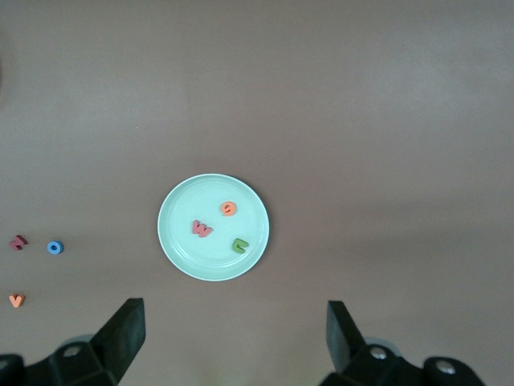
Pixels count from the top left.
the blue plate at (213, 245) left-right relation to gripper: Left.
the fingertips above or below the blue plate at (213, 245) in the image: Below.
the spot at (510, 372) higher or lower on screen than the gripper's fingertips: Lower.
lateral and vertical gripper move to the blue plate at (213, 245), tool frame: 0.071 m left / 0.084 m down.
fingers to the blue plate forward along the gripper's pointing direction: 0.411 m.
